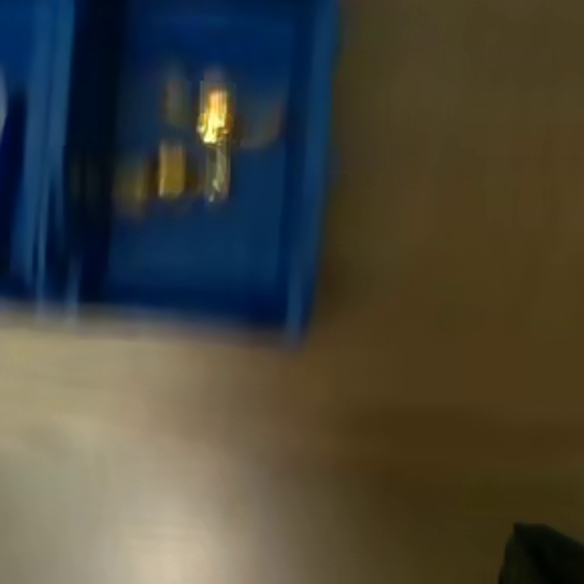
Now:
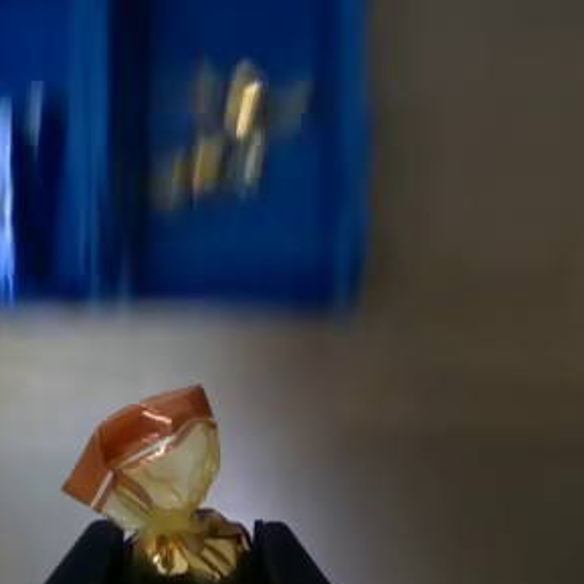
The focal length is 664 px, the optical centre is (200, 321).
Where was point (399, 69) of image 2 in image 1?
[376, 93]
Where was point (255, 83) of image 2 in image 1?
[225, 89]
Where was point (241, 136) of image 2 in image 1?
[209, 143]
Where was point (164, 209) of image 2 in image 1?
[128, 214]
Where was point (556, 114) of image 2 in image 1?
[530, 153]
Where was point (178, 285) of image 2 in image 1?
[133, 294]
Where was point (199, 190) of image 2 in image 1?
[164, 198]
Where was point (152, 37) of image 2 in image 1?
[128, 37]
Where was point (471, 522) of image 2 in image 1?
[411, 560]
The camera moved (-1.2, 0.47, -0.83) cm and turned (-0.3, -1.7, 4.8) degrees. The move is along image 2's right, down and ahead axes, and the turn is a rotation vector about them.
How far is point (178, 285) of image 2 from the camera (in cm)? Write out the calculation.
Same point in image 1: (133, 294)
Lens distortion: small
Without the rotation = (133, 294) rotated by (0.3, 1.7, -4.8) degrees = (151, 295)
Shift in x = 151 - 178 = -27 px
Pixels from centre = 151 - 200 = -49 px
Depth = (focal length * move right - pixels from centre * move ahead) / shift = (664 * (-1.2) - (-49) * (-0.83)) / (-27) = (-796.8 - 40.67) / (-27) = -837.47 / (-27) = 31.0 cm
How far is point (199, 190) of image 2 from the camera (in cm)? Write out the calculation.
Same point in image 1: (164, 198)
Lens distortion: small
Without the rotation = (164, 198) rotated by (0.3, 1.7, -4.8) degrees = (173, 197)
Shift in x = 173 - 199 = -26 px
Pixels from centre = 173 - 200 = -27 px
Depth = (focal length * move right - pixels from centre * move ahead) / shift = (664 * (-1.2) - (-27) * (-0.83)) / (-26) = (-796.8 - 22.41) / (-26) = -819.21 / (-26) = 31.5 cm
